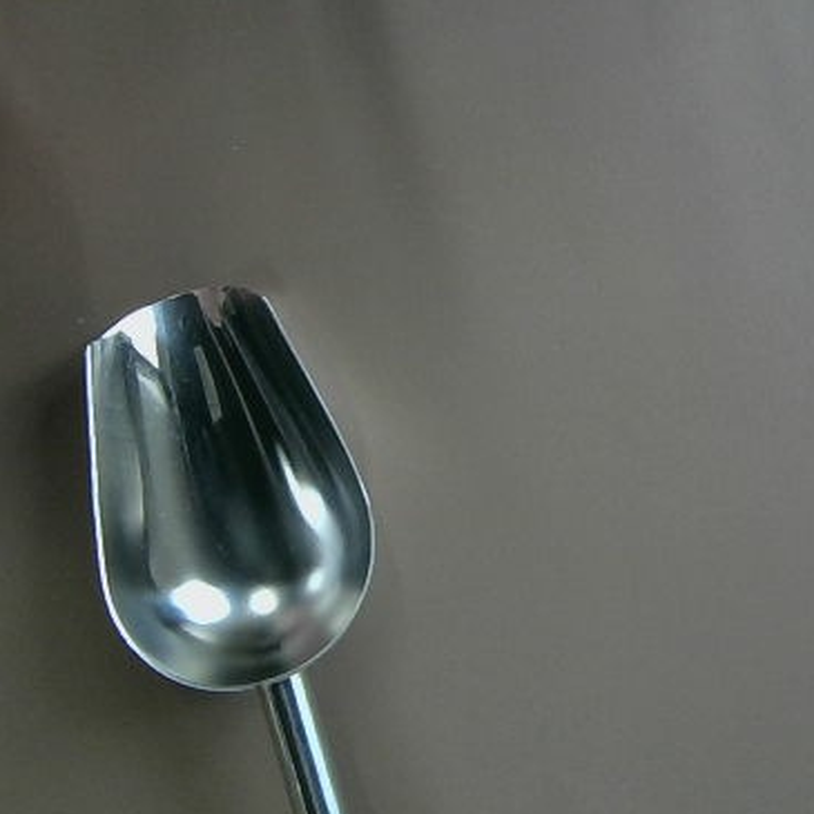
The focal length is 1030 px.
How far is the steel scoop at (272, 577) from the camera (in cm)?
36.3
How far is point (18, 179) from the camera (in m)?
0.399
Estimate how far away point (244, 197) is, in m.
0.406
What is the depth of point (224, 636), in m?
0.377
